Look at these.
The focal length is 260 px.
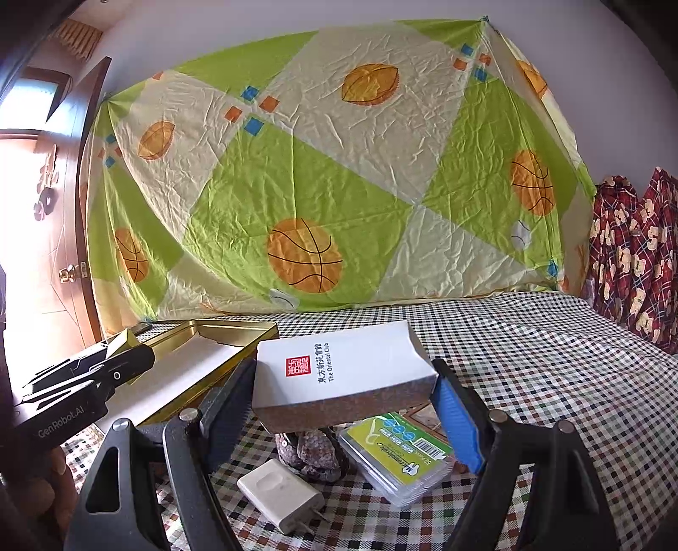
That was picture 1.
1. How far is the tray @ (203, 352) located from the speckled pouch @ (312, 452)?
30.8 cm
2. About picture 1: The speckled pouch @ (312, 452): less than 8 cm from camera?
no
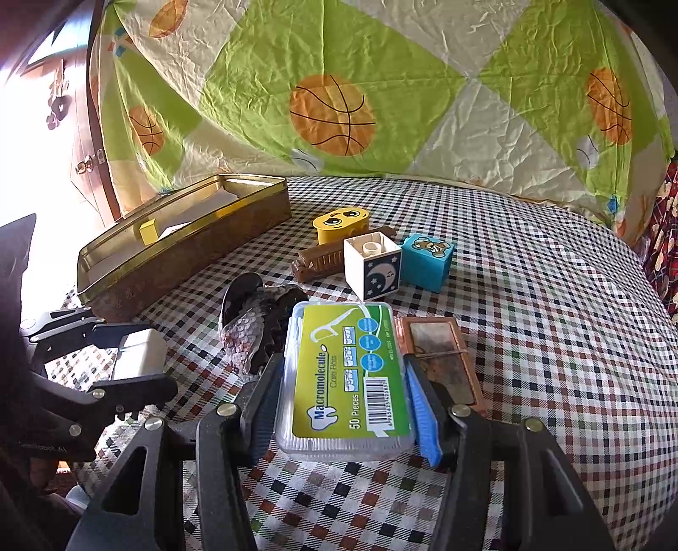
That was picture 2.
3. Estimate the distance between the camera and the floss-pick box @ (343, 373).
10.0 cm
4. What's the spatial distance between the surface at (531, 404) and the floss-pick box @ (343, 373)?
11.9 cm
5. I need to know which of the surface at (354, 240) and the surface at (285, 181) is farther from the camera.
the surface at (285, 181)
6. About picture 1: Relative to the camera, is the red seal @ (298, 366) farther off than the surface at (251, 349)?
no
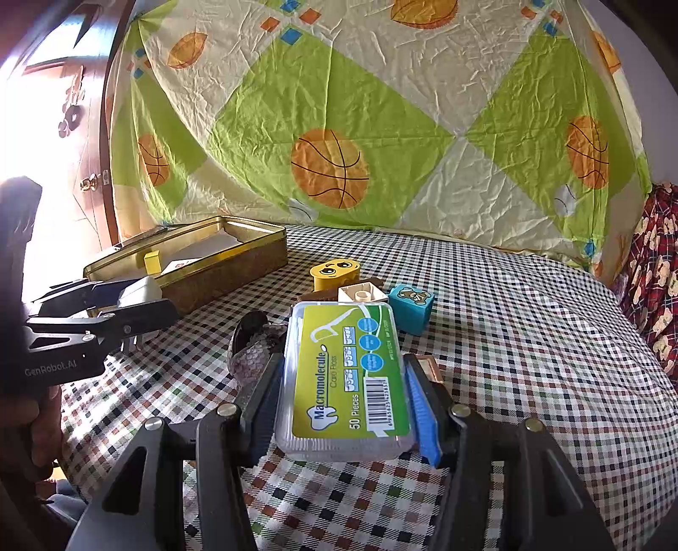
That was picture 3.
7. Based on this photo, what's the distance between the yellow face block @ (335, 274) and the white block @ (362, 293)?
6.5 cm
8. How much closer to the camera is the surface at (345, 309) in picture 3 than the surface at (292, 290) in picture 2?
4.1 cm
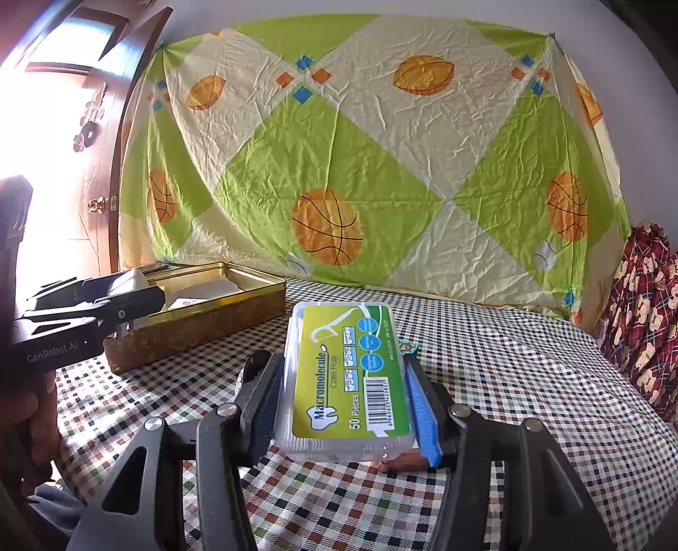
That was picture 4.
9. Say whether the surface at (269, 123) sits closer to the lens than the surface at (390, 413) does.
no
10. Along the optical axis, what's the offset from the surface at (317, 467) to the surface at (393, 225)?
35.2 cm
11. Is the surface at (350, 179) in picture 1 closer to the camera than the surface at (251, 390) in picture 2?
no
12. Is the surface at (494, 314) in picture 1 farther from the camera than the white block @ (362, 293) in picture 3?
yes
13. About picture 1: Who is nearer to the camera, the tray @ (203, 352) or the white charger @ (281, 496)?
the white charger
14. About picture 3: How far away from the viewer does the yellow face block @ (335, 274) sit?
27.1 cm
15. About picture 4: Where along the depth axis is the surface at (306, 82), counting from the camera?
44.1 cm
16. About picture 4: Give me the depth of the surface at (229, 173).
52.8 cm
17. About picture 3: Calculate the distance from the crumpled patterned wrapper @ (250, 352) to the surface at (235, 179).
49.7 cm
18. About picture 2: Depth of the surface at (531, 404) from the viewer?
11.4 cm
